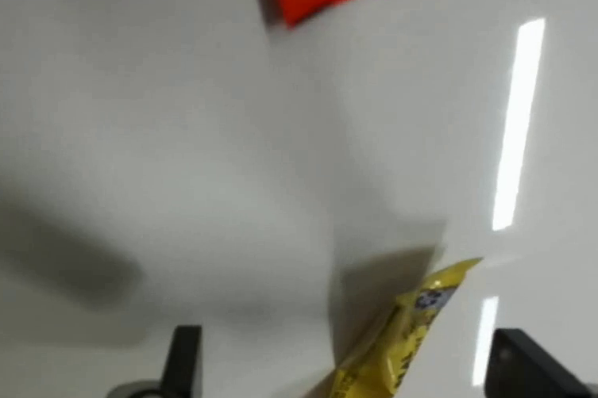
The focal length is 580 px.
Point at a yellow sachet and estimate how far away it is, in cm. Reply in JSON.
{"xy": [391, 355], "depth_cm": 19.1}
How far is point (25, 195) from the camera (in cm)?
13.3
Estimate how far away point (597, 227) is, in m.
0.184
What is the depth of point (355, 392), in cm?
21.1
